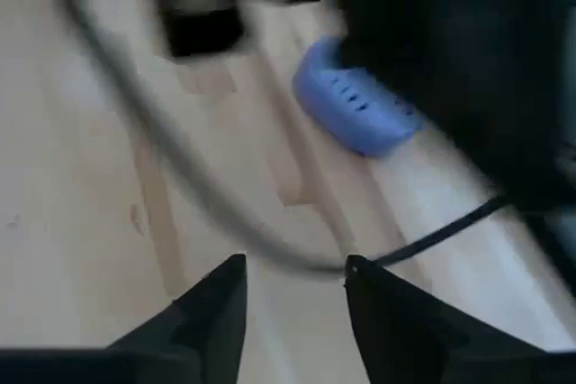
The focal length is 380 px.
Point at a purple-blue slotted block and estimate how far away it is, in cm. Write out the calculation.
Pixel: (352, 106)
Opposite edges: (302, 58), (397, 145)
Size in pixels = √((397 - 302)² + (145 - 58)²) = 129 px
Physical size ≈ 10.2 cm
Depth = focal length · physical size / size in pixels = 380 · 10.2 / 129 = 30.0 cm
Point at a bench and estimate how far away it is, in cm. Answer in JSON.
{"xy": [11, 174], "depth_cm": 20.0}
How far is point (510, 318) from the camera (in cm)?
28.3
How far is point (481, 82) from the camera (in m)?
0.107
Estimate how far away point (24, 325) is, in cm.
17.0
